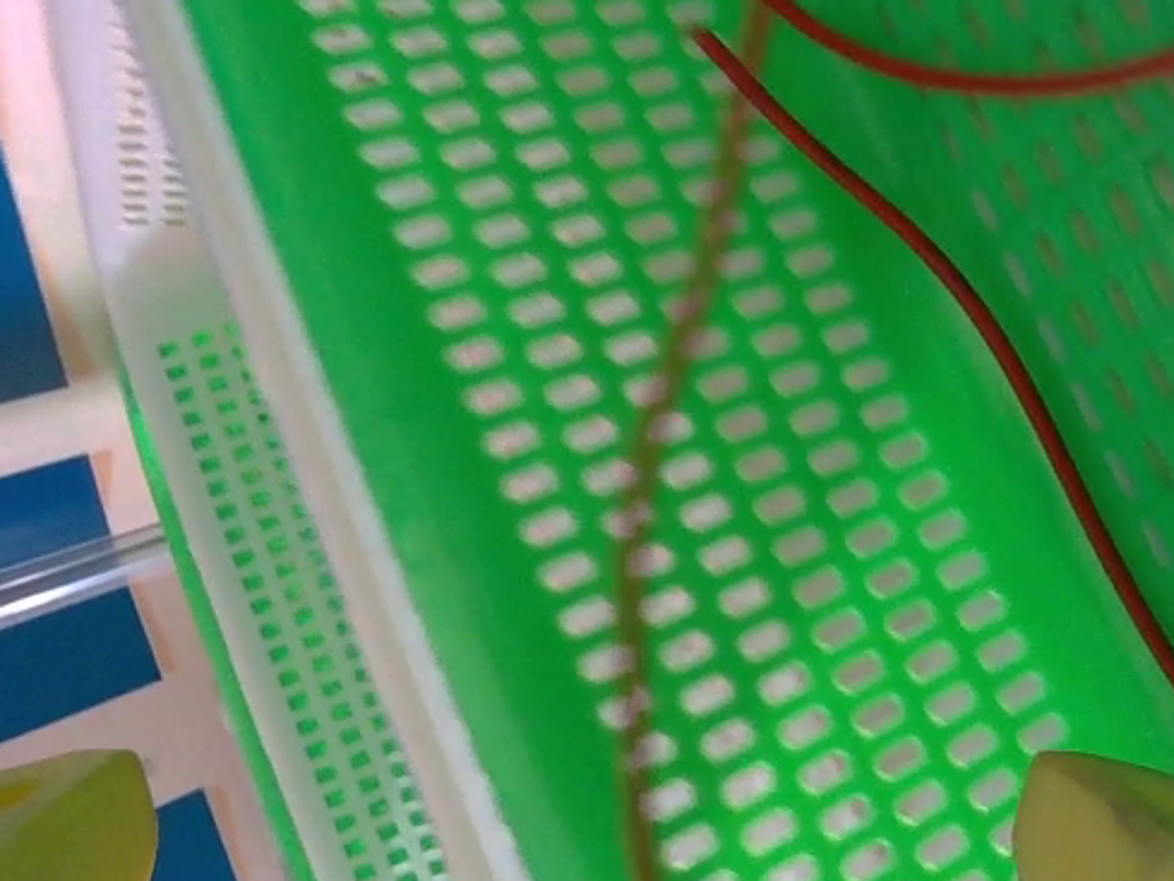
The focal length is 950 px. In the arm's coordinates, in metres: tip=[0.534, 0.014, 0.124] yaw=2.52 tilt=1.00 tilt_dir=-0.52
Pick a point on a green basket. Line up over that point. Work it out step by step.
Green basket: at (529, 366)
Spot straight below the gripper: (1153, 499)
Error right in the picture: about -0.065 m
Error up in the picture: about 0.014 m
Picture right, in the arm's axes = (cos(yaw), sin(yaw)) = (cos(2.52), sin(2.52)) = (-0.813, 0.582)
Picture up, in the arm's axes = (-sin(yaw), cos(yaw)) = (-0.582, -0.813)
Move = error right * picture right + error up * picture up = -0.065 * (-0.813, 0.582) + 0.014 * (-0.582, -0.813) = (0.045, -0.049) m
New position = tip + move = (0.534, 0.014) + (0.045, -0.049) = (0.579, -0.035) m
Length of the move = sqrt(0.045^2 + (-0.049)^2) = 0.067 m
Lined up already (within 0.02 m)? 0.067 >= 0.02, so no
